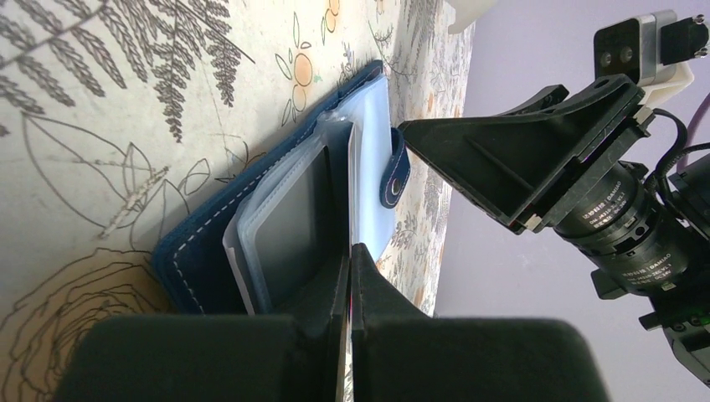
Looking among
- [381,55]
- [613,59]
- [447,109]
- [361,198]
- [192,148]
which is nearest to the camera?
[192,148]

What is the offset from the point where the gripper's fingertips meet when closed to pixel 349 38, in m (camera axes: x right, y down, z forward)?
(-0.001, -0.093, 0.010)

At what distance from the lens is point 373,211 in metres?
0.190

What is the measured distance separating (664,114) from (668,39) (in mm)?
43

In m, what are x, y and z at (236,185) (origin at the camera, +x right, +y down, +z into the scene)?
(-0.032, -0.005, 0.097)

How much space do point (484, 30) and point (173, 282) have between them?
0.813 m

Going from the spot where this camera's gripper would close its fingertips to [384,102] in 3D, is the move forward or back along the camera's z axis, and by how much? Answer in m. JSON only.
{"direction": "forward", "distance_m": 0.034}

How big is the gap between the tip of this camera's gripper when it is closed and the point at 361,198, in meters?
0.030

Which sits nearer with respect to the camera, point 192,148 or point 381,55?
point 192,148

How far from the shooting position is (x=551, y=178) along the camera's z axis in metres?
0.200

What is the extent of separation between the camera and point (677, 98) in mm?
609

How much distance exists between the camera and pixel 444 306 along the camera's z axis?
0.724 m

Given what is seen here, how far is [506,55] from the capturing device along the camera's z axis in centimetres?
71.5

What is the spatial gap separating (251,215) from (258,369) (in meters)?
0.061

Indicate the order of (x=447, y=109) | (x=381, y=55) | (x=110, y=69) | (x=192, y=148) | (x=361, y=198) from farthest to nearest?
(x=447, y=109) → (x=381, y=55) → (x=361, y=198) → (x=192, y=148) → (x=110, y=69)

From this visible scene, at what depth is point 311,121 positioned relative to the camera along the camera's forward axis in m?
0.132

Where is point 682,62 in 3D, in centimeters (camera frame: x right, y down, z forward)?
(19.4, -8.5, 21.3)

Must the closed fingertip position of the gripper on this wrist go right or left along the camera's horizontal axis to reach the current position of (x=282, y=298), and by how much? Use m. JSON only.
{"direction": "left", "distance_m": 0.019}

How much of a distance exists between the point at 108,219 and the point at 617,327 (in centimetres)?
77.2

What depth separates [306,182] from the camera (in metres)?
0.115

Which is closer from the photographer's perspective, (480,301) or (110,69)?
(110,69)

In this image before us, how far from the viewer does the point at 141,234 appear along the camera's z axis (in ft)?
0.246

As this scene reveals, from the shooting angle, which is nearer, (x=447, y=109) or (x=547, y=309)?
(x=447, y=109)

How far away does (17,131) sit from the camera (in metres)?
0.053

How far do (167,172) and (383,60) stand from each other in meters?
0.158

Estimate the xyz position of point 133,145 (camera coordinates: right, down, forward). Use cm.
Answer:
(-4.4, -1.2, 7.0)

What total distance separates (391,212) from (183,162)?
0.492 feet
